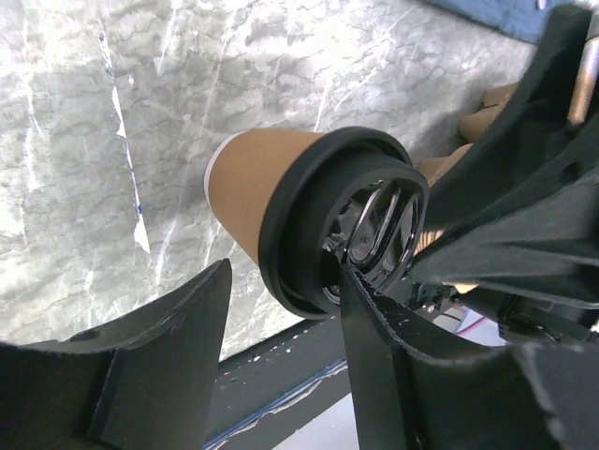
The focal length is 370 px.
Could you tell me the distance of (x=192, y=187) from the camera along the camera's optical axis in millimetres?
209

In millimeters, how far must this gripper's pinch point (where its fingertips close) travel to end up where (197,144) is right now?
97

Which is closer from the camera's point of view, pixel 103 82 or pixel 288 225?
pixel 288 225

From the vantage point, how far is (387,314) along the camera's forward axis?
0.301 feet

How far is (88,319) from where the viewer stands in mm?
198

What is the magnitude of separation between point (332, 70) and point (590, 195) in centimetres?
16.4

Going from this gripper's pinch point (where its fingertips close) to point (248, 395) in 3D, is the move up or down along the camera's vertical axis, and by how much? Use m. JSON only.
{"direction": "down", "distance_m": 0.119}

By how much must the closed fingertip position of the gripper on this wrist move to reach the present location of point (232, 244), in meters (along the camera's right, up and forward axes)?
(-0.037, 0.007, 0.090)

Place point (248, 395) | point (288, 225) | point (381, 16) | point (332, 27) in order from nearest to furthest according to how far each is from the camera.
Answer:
1. point (288, 225)
2. point (332, 27)
3. point (381, 16)
4. point (248, 395)

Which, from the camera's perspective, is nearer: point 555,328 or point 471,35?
point 471,35

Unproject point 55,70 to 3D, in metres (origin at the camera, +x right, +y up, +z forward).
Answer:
(-0.103, 0.066, 0.154)

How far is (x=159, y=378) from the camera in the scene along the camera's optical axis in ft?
0.251

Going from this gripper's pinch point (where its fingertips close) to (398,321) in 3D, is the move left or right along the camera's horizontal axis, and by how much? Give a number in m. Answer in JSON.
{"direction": "right", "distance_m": 0.030}

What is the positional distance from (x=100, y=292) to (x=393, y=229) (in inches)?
6.19

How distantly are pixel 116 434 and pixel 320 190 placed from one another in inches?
3.71

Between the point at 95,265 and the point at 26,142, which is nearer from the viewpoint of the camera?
the point at 26,142

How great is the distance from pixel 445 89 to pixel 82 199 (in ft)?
0.968

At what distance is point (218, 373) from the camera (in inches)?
10.68

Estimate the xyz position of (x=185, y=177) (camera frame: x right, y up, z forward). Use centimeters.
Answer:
(-6.3, 2.8, 20.5)

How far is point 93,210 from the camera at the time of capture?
0.595ft

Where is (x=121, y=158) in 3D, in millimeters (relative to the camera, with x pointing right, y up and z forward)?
(-88, 34, 181)

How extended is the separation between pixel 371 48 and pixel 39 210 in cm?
22.4

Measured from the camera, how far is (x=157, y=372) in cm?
7.5

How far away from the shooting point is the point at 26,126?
6.06 inches

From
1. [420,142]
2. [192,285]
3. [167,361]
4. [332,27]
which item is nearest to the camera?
[167,361]

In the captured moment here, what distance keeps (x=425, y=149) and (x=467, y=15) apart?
0.361 feet

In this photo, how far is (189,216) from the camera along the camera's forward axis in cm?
21.4
